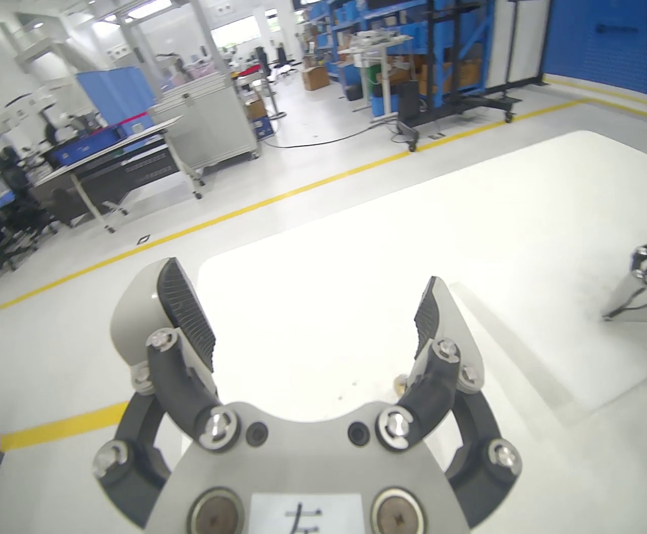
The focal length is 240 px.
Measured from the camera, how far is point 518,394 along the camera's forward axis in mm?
241

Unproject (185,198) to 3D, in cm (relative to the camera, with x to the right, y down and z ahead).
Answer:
(-140.7, -74.4, 259.1)

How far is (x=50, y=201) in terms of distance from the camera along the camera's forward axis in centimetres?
259.5

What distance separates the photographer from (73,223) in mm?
3076

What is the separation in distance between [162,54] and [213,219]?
195.7 centimetres

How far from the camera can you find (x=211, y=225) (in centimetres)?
206.6

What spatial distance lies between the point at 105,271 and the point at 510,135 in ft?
11.733

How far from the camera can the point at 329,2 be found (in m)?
3.929

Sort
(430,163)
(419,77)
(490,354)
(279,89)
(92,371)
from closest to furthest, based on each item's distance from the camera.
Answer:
(490,354) → (92,371) → (430,163) → (419,77) → (279,89)

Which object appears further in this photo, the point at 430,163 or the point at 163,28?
the point at 163,28

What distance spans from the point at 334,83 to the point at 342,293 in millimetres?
6050

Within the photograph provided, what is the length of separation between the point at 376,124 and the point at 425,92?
559 mm

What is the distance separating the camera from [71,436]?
41.69 inches

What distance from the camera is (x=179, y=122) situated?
2517 millimetres

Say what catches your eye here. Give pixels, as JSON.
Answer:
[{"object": "padlock", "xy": [399, 383]}]

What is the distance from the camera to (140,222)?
97.46 inches

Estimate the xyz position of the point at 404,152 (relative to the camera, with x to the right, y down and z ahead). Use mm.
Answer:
(790, -1000, 2095)

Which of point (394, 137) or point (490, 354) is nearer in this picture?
point (490, 354)
